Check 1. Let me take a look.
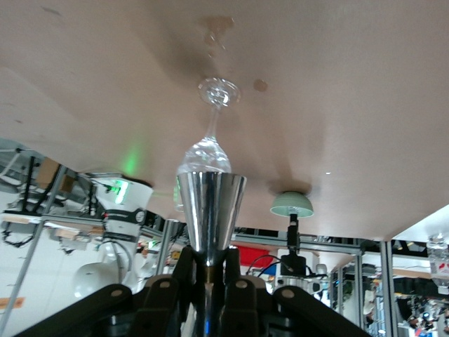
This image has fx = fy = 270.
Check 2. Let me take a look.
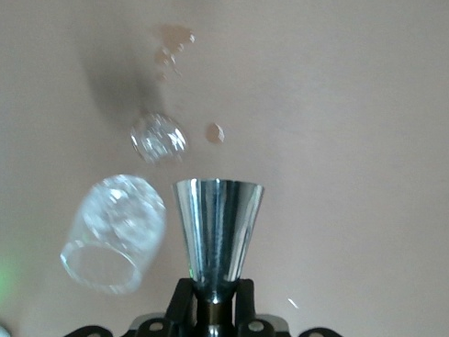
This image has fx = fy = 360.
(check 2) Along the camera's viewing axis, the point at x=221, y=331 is 135 millimetres out.
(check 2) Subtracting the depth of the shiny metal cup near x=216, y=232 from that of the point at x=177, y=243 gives 415 millimetres.
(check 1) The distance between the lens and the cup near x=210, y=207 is 140 millimetres.
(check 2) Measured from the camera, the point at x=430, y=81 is 365 millimetres away.
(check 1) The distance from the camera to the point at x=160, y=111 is 514 millimetres.
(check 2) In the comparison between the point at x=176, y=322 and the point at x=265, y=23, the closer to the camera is the point at x=176, y=322.
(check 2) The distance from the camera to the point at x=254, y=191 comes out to 141 millimetres.
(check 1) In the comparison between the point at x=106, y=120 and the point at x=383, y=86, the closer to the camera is the point at x=383, y=86.
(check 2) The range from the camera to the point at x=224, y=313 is 137 millimetres.
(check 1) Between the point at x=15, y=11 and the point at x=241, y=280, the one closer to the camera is the point at x=241, y=280.
